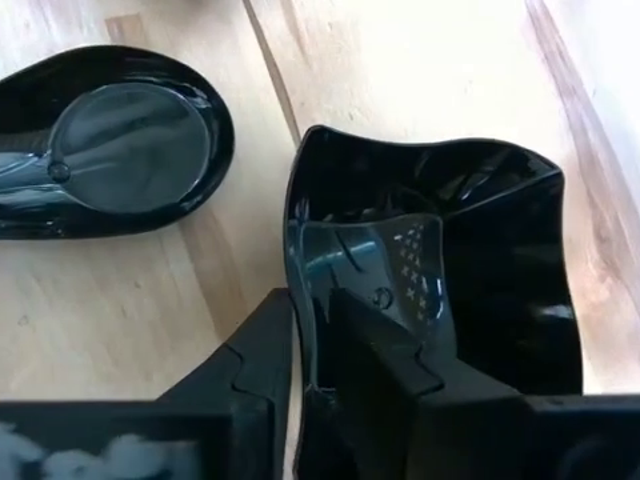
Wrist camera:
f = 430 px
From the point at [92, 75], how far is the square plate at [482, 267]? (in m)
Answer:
0.116
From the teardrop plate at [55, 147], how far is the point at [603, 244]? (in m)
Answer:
0.205
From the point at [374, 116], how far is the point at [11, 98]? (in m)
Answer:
0.108
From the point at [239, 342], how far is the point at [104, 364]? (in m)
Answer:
0.059
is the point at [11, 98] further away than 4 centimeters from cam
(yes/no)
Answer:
yes
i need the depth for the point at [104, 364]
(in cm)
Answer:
11.1
